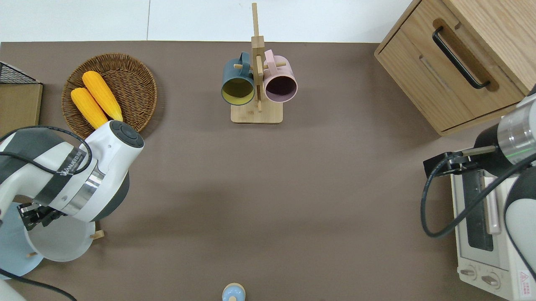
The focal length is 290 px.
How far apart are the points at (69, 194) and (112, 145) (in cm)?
9.9
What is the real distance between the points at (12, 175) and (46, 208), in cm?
23.6
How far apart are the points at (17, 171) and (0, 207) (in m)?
0.049
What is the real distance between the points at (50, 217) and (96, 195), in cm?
31.0
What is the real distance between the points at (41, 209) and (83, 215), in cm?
19.9
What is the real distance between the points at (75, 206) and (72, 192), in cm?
2.4
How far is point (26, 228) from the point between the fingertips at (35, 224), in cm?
2.6
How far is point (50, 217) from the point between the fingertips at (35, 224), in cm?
3.7
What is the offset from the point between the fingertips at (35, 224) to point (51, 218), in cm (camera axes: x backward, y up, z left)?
0.1, 1.4, -3.6
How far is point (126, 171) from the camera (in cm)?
51.0
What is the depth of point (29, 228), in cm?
62.9
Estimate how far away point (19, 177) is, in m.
0.393
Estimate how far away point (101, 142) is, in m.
0.496
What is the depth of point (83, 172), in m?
0.443
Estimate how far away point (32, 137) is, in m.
0.409
